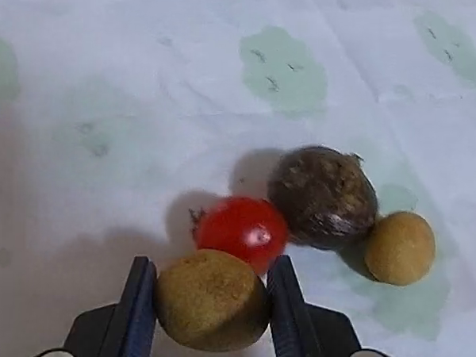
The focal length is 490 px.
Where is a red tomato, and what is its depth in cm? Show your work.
Pixel: (243, 230)
Edges: (201, 211), (285, 247)
Apparent size = √((285 - 201)² + (247 - 211)²) = 91 px
Actual size ≈ 2.9 cm
Depth = focal length · actual size / apparent size = 490 · 2.9 / 91 = 15.6 cm
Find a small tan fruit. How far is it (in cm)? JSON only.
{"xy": [400, 247], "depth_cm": 15.1}
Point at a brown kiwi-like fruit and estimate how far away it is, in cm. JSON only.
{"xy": [211, 299], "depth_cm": 10.6}
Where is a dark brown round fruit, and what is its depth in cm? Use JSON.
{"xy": [322, 198], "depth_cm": 15.4}
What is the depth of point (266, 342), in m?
0.144
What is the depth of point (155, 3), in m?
0.273
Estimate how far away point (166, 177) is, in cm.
18.7
